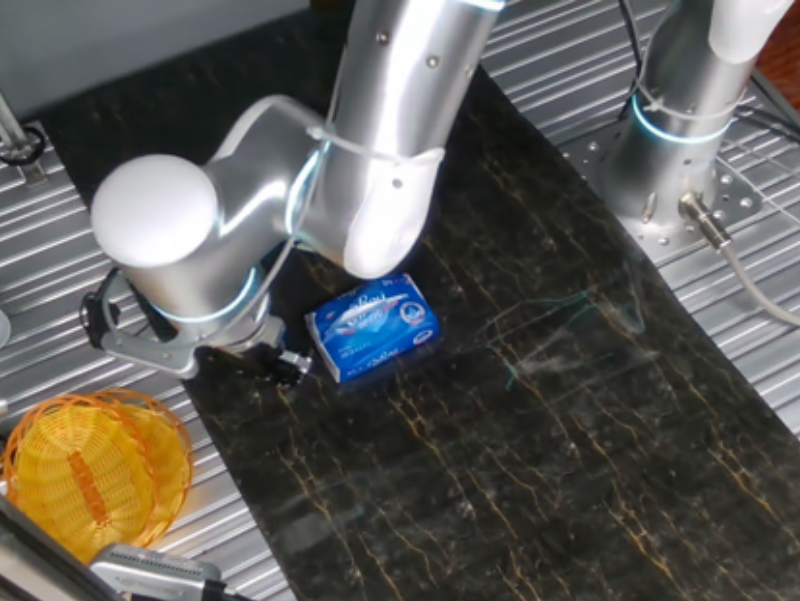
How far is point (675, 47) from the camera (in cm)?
98.2
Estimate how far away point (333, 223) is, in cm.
70.2
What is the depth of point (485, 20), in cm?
64.8
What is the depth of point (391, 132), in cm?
66.8
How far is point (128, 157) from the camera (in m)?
0.652
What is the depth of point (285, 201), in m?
0.711
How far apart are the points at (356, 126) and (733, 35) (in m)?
0.467
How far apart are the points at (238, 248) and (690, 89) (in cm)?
56.8
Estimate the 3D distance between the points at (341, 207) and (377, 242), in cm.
3.9
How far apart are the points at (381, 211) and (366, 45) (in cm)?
12.2
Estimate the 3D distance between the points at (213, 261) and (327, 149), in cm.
12.7
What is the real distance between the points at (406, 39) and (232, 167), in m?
0.170
